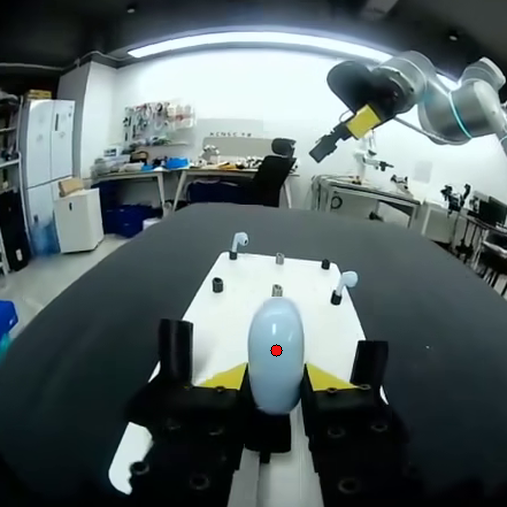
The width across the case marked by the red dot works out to 2.3 cm.
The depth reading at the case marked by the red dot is 9.2 cm.
